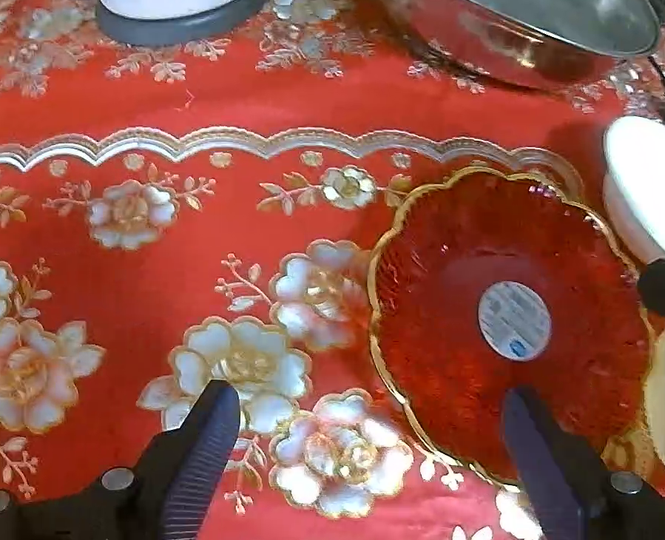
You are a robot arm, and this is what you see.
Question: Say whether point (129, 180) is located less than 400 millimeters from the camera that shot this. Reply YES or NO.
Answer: YES

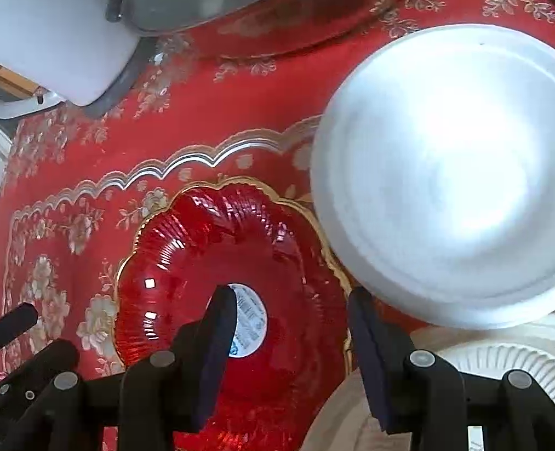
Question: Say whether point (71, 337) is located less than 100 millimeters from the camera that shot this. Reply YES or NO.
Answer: NO

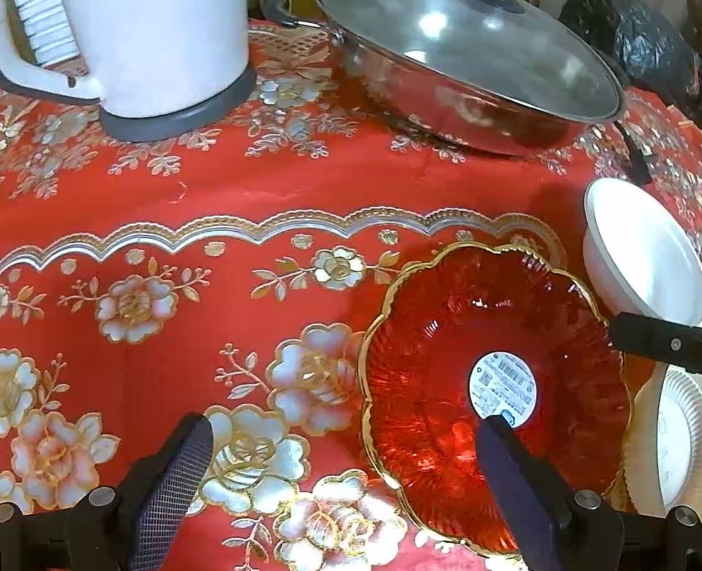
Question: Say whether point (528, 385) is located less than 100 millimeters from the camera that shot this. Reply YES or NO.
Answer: NO

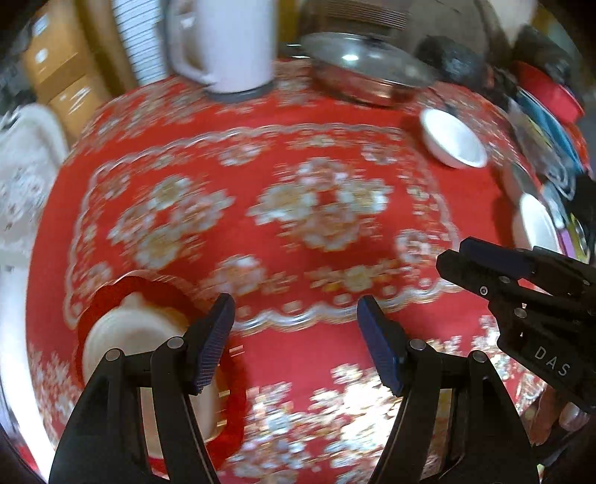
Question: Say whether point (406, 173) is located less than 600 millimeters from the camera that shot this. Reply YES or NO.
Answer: YES

